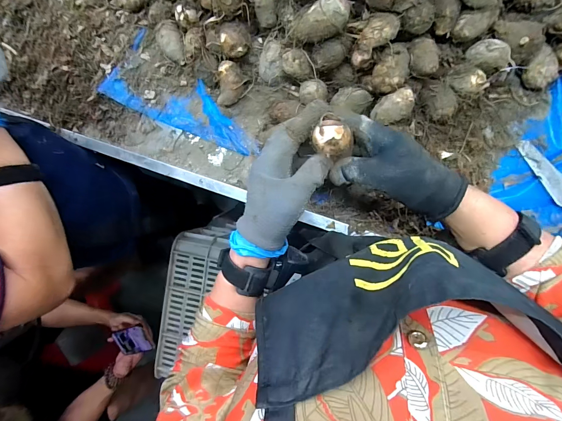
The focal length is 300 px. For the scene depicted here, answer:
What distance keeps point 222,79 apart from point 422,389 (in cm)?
46.8

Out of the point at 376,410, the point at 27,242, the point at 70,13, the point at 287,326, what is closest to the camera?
the point at 376,410

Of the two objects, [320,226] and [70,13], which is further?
[70,13]

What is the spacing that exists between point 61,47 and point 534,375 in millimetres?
755

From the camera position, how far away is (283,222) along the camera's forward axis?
29.8 cm

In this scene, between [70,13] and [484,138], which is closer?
[484,138]

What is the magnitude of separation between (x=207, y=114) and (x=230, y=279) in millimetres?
324

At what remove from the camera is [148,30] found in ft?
1.767

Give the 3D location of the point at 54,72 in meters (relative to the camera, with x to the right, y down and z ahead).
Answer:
(-0.408, -0.249, 0.544)

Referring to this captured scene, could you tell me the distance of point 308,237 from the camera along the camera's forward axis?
51.7cm

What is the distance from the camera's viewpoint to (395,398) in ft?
0.600

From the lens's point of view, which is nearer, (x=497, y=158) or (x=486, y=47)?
(x=486, y=47)

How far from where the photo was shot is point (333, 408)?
187mm

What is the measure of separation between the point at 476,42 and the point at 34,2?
0.728 meters

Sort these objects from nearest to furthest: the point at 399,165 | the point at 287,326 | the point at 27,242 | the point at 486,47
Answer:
1. the point at 287,326
2. the point at 399,165
3. the point at 27,242
4. the point at 486,47

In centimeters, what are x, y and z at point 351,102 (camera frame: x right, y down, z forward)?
(10.2, -15.6, 43.6)

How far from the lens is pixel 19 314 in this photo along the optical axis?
31.3 centimetres

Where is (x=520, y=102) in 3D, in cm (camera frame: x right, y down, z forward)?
(34.6, -15.6, 43.5)

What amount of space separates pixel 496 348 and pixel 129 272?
1.481 meters

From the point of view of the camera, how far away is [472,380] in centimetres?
18.2

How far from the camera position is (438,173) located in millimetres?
283

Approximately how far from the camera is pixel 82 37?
53.1 cm

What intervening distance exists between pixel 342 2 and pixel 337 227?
296mm
